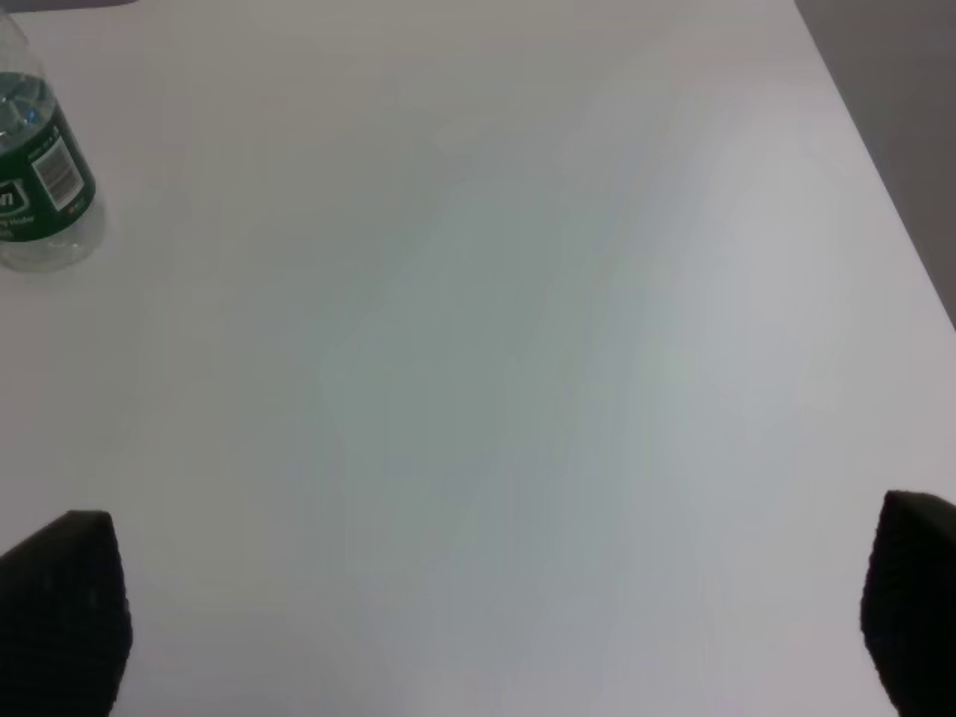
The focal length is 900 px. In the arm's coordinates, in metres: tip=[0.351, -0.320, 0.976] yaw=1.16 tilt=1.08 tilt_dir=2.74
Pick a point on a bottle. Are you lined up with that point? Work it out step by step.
Bottle: at (38, 179)
Spot straight below the gripper: below the image
Gap right in the image ≈ -0.191 m
Gap up in the image ≈ 0.253 m
Image right, in the arm's axes = (cos(yaw), sin(yaw)) = (cos(1.16), sin(1.16)) = (0.399, 0.917)
Image up, in the arm's axes = (-sin(yaw), cos(yaw)) = (-0.917, 0.399)
Move = gap right × image right + gap up × image up = -0.191 × (0.399, 0.917) + 0.253 × (-0.917, 0.399) = (-0.308, -0.074) m
Goal = tip + move = (0.351, -0.320) + (-0.308, -0.074) = (0.043, -0.394) m
Distance to move = √((-0.308)² + (-0.074)²) = 0.317 m
Lined up (within 0.02 m)? 0.317 ≥ 0.02, so no
